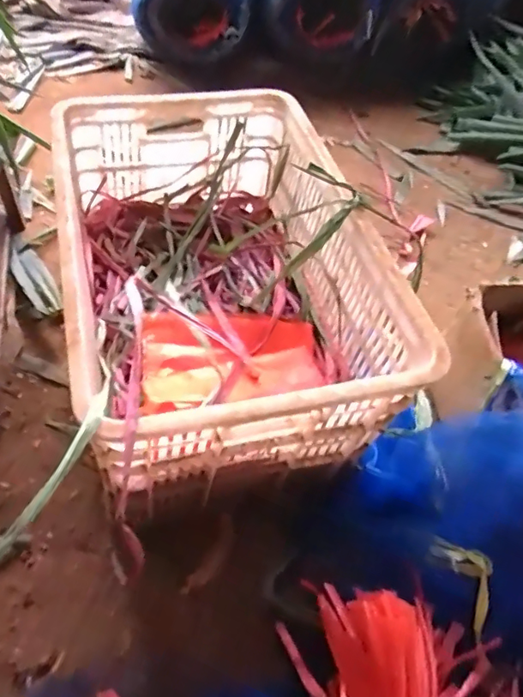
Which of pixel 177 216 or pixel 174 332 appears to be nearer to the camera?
pixel 174 332

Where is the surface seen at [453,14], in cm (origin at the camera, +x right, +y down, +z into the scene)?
(43.4, -77.3, 118.3)

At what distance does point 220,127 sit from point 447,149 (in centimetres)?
70.8

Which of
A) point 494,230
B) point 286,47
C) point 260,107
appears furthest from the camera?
point 286,47

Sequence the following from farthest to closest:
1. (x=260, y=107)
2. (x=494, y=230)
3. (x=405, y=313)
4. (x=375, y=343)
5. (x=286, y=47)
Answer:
(x=286, y=47) > (x=494, y=230) > (x=260, y=107) > (x=375, y=343) > (x=405, y=313)

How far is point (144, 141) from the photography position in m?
0.72

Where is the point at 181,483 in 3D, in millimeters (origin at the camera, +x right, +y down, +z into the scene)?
(-95, 153, 579)

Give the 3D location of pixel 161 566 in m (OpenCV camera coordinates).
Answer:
(-0.126, 0.266, 0.626)

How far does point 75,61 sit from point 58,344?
870mm

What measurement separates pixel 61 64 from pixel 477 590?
1373 millimetres

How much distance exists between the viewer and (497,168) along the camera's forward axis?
46.32 inches

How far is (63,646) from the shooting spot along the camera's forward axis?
569 millimetres

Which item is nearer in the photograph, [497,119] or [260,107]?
[260,107]

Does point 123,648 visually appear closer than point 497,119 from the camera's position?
Yes

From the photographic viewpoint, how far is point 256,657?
23.78 inches

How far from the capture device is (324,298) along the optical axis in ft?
2.37

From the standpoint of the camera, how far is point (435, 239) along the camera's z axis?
106.8 cm

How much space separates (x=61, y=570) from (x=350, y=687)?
0.35 metres

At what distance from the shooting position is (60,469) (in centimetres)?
36.7

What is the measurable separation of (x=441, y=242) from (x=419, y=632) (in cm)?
73.9

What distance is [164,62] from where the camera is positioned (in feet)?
4.26

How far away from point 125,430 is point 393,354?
309mm

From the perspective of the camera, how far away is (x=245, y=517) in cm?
65.5
